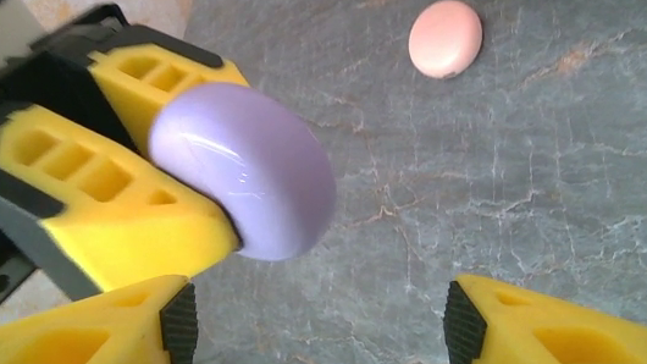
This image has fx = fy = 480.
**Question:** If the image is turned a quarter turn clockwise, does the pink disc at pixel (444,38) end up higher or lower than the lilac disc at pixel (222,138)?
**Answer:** lower

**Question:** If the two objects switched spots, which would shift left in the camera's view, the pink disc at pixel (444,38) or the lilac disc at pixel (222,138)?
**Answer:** the pink disc

